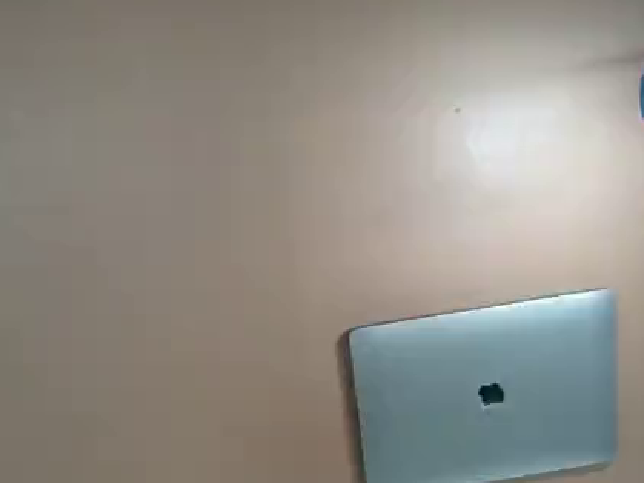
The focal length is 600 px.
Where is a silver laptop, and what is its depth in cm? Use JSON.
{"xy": [494, 394], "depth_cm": 66.8}
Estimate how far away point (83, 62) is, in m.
0.572
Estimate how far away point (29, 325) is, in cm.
62.5
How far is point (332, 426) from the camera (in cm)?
67.5
